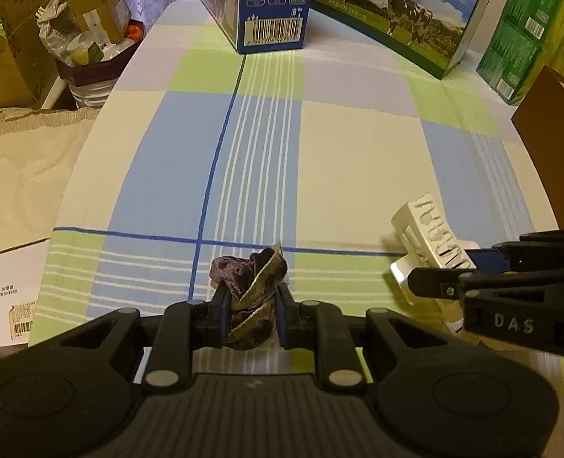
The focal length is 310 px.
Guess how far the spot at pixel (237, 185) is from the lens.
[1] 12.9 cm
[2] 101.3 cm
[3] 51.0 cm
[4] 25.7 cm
[4] 25.7 cm
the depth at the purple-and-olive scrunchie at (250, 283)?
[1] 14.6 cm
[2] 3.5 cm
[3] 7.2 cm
[1] 14.6 cm
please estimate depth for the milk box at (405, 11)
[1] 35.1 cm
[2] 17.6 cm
[1] 35.1 cm
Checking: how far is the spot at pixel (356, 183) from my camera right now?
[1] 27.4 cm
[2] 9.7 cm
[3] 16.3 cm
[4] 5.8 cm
[1] 27.4 cm
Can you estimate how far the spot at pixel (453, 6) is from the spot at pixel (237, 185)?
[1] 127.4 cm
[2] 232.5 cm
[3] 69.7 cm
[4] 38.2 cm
[4] 38.2 cm
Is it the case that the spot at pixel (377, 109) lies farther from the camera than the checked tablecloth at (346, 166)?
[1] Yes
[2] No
[1] Yes
